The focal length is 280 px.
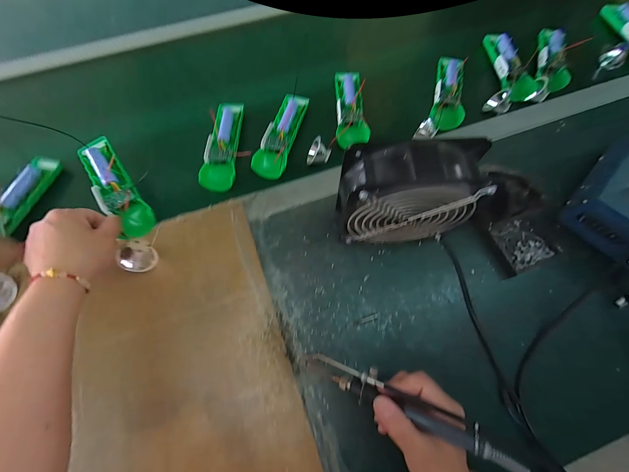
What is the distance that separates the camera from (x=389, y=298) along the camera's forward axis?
1.163 ft

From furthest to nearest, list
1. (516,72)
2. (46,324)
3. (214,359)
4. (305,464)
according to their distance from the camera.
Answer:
(516,72), (214,359), (305,464), (46,324)

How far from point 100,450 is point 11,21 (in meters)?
0.868

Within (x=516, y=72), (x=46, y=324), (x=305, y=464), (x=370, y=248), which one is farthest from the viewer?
(x=516, y=72)

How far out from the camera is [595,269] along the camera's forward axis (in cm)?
32.7

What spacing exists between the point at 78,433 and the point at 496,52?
75.1 cm

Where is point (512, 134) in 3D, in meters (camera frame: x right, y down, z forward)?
(0.291, -0.150, 0.407)

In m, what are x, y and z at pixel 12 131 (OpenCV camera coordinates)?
(-0.661, -0.229, 0.604)

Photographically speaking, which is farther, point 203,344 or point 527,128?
point 527,128

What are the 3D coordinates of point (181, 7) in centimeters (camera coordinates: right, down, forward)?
(-32.3, -55.3, 66.8)

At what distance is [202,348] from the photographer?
33.1 centimetres

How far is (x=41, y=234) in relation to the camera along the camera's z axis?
0.884ft

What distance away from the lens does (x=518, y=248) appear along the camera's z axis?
1.171ft

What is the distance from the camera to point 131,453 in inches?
11.25

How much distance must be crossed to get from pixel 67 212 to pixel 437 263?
16.92 inches

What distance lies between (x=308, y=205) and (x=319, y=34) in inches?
14.09

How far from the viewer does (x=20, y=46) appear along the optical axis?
23.80 inches

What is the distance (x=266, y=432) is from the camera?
295 mm

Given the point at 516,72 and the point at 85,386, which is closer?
the point at 85,386

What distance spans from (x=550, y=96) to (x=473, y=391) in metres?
0.422

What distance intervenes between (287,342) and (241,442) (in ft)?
0.356

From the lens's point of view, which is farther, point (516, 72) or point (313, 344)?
point (516, 72)

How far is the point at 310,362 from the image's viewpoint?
304mm
